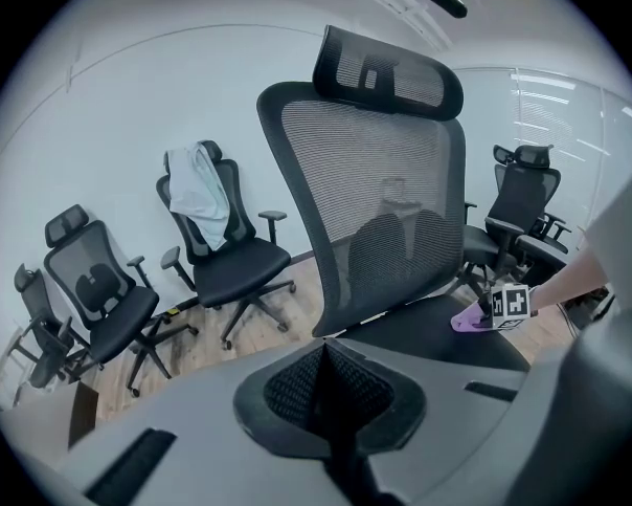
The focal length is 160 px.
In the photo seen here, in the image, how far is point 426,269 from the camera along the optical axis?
35.4cm

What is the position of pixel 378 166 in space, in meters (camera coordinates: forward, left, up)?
(0.272, -0.118, 0.168)

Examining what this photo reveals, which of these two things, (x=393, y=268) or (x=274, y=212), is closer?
(x=393, y=268)

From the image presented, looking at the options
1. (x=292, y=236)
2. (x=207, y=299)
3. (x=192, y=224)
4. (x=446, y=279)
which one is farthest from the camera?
(x=292, y=236)

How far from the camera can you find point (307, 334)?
2.840 ft

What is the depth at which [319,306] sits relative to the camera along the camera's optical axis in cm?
104.0

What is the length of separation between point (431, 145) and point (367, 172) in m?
0.206

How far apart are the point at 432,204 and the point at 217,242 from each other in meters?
1.068

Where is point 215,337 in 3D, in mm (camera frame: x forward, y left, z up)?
(884, 688, -563)

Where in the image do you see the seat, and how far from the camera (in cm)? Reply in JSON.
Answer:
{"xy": [436, 335], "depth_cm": 33.3}

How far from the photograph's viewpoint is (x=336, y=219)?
0.882 feet

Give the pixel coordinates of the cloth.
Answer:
(470,320)

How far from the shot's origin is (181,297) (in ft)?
3.557

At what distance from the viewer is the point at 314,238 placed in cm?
26.0

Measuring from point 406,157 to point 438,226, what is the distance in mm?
186

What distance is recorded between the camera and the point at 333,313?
0.297 metres

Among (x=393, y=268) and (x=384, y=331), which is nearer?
(x=393, y=268)

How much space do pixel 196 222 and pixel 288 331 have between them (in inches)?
33.53

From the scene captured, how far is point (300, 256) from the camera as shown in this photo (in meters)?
1.491
